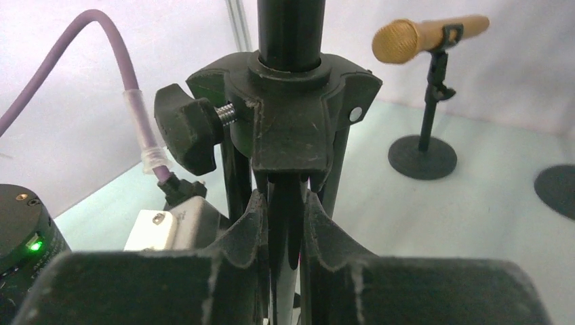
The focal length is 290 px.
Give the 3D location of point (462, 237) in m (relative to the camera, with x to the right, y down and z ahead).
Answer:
(0.234, 0.102, 0.392)

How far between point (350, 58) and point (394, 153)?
0.28 metres

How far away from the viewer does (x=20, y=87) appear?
0.50 metres

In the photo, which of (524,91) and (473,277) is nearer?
(473,277)

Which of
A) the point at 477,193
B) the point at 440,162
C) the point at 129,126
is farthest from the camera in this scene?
the point at 129,126

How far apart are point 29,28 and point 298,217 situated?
2.048ft

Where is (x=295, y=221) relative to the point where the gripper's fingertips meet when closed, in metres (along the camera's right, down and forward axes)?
(0.004, 0.006, -0.035)

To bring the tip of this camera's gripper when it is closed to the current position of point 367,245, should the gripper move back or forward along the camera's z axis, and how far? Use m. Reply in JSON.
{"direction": "forward", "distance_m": 0.255}

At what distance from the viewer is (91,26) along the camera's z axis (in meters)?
0.55

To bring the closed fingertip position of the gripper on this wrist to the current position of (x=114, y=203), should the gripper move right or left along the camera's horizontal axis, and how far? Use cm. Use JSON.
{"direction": "left", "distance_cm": 33.1}

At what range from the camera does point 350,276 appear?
4.1 cm

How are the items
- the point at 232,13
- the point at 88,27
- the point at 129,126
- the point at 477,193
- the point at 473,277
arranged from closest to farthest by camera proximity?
the point at 473,277
the point at 477,193
the point at 88,27
the point at 129,126
the point at 232,13

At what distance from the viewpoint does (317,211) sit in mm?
111

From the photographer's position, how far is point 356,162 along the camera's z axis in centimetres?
53.8

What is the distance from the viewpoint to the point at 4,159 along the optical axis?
0.51 meters

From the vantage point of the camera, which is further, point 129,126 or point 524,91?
point 129,126

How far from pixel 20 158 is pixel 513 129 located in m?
0.91

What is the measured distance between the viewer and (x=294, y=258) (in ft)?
0.40

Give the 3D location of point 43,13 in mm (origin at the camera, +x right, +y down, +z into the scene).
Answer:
(-418, -253, 492)

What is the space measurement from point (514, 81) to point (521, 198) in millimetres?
225

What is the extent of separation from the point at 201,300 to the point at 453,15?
62.9cm

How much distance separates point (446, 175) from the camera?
1.564 ft

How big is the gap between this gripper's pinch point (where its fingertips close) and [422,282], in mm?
119

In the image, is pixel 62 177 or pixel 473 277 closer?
pixel 473 277

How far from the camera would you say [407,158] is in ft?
1.66

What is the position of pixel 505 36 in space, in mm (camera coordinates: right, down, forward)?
(362, -213, 486)

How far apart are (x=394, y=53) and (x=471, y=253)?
0.27 m
